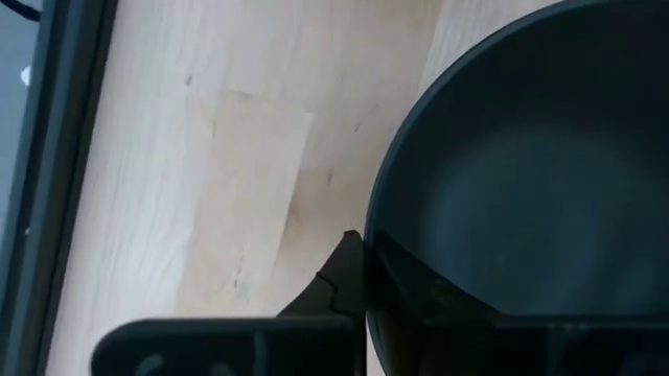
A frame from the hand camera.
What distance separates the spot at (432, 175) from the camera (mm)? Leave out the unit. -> 126
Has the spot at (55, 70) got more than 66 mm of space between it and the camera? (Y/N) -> Y
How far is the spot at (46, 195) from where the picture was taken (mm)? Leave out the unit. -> 166
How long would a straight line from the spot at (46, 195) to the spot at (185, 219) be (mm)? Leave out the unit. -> 67
